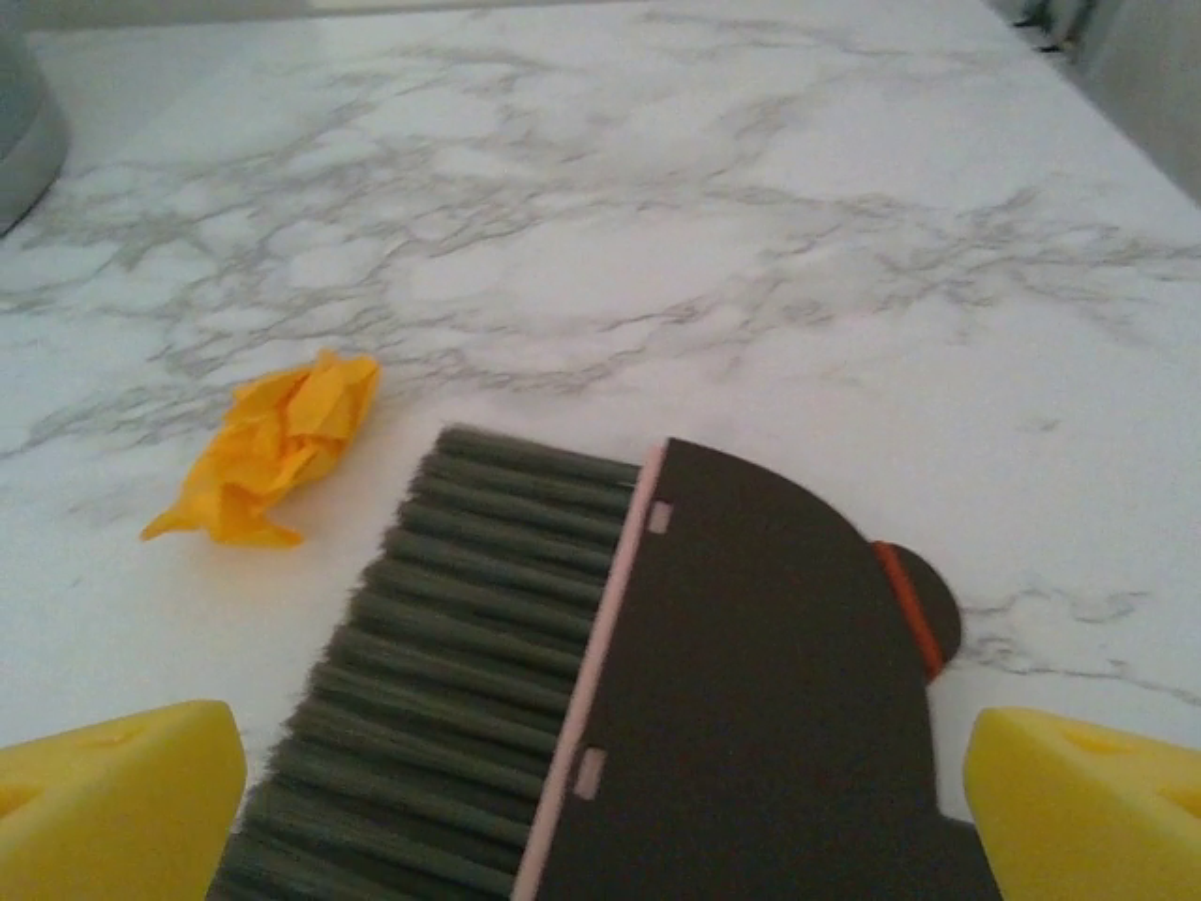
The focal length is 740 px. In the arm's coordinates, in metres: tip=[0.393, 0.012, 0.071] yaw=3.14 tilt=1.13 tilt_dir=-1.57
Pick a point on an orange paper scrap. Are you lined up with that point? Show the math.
Orange paper scrap: at (273, 449)
Spot straight below the gripper: (607, 821)
Gap right in the picture ≈ -0.077 m
Gap up in the picture ≈ 0.078 m
Picture right, in the arm's axes = (cos(yaw), sin(yaw)) = (cos(3.14), sin(3.14)) = (-1.000, 0.002)
Picture up, in the arm's axes = (-sin(yaw), cos(yaw)) = (-0.002, -1.000)
Move = gap right · picture right + gap up · picture up = -0.077 · (-1.000, 0.002) + 0.078 · (-0.002, -1.000) = (0.077, -0.078) m
Target = tip + move = (0.393, 0.012) + (0.077, -0.078) = (0.470, -0.066) m
Length of the move = √(0.077² + (-0.078)²) = 0.110 m
Lined up (within 0.02 m)? 0.110 ≥ 0.02, so no
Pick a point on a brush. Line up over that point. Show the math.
Brush: at (751, 641)
Spot straight below the gripper: (607, 821)
Gap right in the picture ≈ 0.028 m
Gap up in the picture ≈ 0.032 m
Picture right, in the arm's axes = (cos(yaw), sin(yaw)) = (cos(3.14), sin(3.14)) = (-1.000, 0.002)
Picture up, in the arm's axes = (-sin(yaw), cos(yaw)) = (-0.002, -1.000)
Move = gap right · picture right + gap up · picture up = 0.028 · (-1.000, 0.002) + 0.032 · (-0.002, -1.000) = (-0.028, -0.032) m
Target = tip + move = (0.393, 0.012) + (-0.028, -0.032) = (0.365, -0.020) m
Length of the move = √((-0.028)² + (-0.032)²) = 0.043 m
Lined up before the move (within 0.02 m)? 0.043 ≥ 0.02, so no
